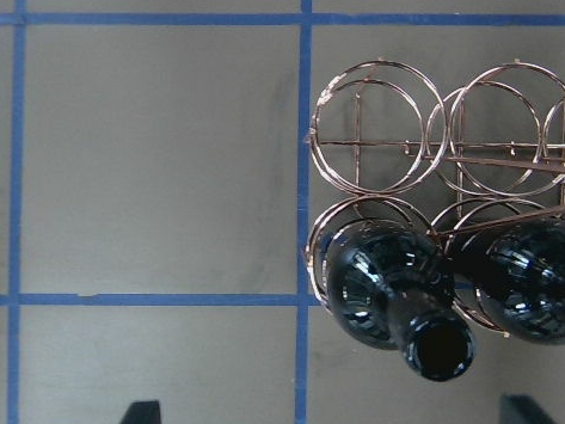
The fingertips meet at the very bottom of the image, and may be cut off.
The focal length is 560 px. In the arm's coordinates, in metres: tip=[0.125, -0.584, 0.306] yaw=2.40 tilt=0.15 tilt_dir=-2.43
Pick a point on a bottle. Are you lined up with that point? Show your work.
Bottle: pixel (387, 276)
Spot straight below the gripper: (297, 291)
Offset right in the image ≈ 0.043 m
Offset up in the image ≈ 0.026 m
Image right, in the arm's axes = (cos(yaw), sin(yaw)) = (cos(2.40), sin(2.40)) = (-0.737, 0.675)
Image up, in the arm's axes = (-sin(yaw), cos(yaw)) = (-0.675, -0.737)
Move = offset right * image right + offset up * image up = 0.043 * (-0.737, 0.675) + 0.026 * (-0.675, -0.737) = (-0.049, 0.010) m
New position = tip + move = (0.125, -0.584) + (-0.049, 0.010) = (0.076, -0.574) m
Length of the move = sqrt((-0.049)^2 + 0.010^2) = 0.050 m
Lined up (within 0.02 m)? 0.050 >= 0.02, so no
